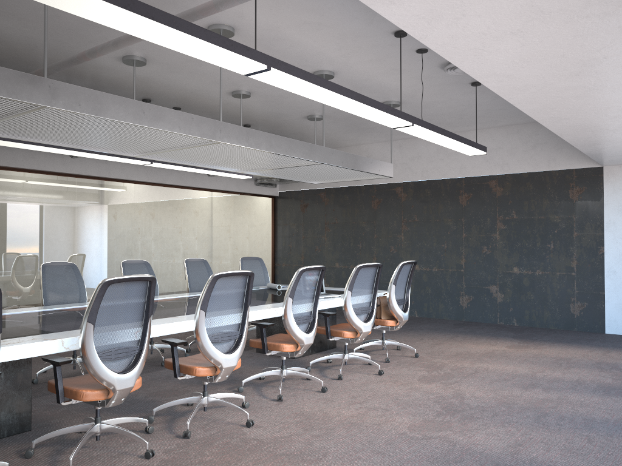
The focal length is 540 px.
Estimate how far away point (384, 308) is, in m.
6.448
